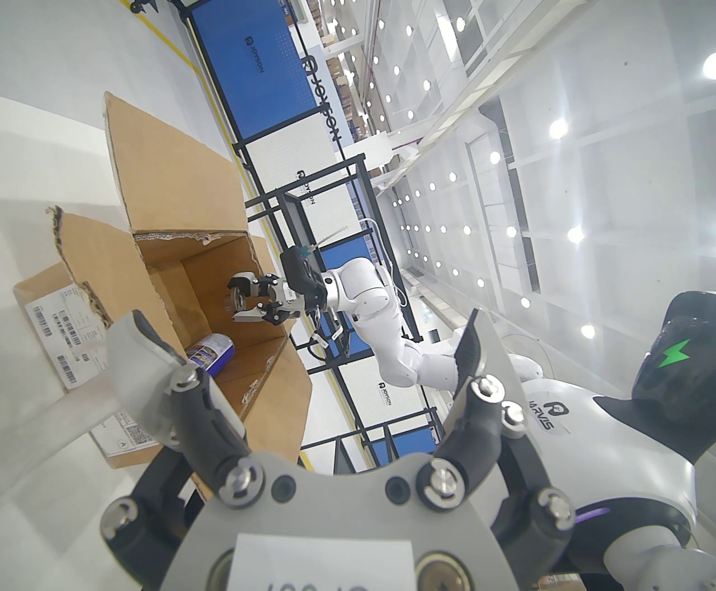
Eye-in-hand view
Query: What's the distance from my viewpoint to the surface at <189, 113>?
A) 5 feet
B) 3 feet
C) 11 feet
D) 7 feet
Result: D
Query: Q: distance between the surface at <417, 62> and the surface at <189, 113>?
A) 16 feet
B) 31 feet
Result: A
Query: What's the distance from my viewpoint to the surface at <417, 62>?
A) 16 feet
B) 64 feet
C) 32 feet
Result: A
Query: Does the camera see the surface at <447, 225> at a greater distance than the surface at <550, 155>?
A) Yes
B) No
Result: A
